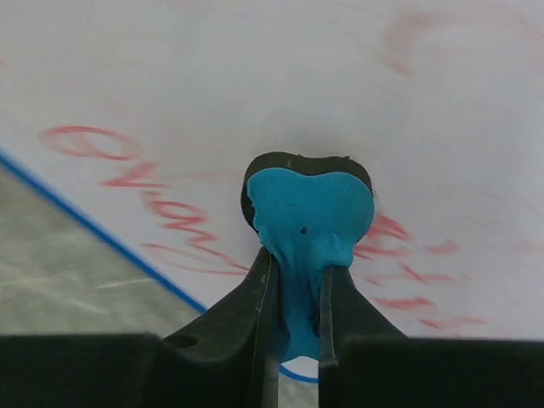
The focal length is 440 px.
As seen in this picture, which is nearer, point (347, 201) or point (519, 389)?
point (519, 389)

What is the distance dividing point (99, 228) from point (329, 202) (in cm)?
15.7

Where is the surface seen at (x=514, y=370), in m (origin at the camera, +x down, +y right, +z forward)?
(0.013, 0.018, 0.032)

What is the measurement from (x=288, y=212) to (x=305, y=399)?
0.20 m

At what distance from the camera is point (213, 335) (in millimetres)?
80

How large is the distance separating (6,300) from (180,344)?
201 mm

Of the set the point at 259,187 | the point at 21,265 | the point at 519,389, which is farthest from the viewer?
the point at 21,265

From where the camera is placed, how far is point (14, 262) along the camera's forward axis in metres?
0.23

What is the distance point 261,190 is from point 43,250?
0.535 feet

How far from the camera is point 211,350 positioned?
0.235ft

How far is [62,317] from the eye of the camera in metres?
0.24

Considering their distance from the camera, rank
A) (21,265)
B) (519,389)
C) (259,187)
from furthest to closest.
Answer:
(21,265), (259,187), (519,389)

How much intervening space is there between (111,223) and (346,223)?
0.15m

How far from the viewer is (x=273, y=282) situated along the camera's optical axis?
114 millimetres

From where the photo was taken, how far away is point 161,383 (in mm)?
44

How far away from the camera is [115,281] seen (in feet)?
0.81

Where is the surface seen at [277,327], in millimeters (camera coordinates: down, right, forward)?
(31, 2, 110)

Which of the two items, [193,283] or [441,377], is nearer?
[441,377]

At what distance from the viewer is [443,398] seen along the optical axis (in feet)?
0.10

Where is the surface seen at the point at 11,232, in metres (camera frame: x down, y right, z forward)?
(0.014, -0.127, 0.233)

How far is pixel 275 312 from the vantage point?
0.11 m

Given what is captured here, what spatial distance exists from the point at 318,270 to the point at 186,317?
15.0 centimetres

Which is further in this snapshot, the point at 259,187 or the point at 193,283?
the point at 193,283
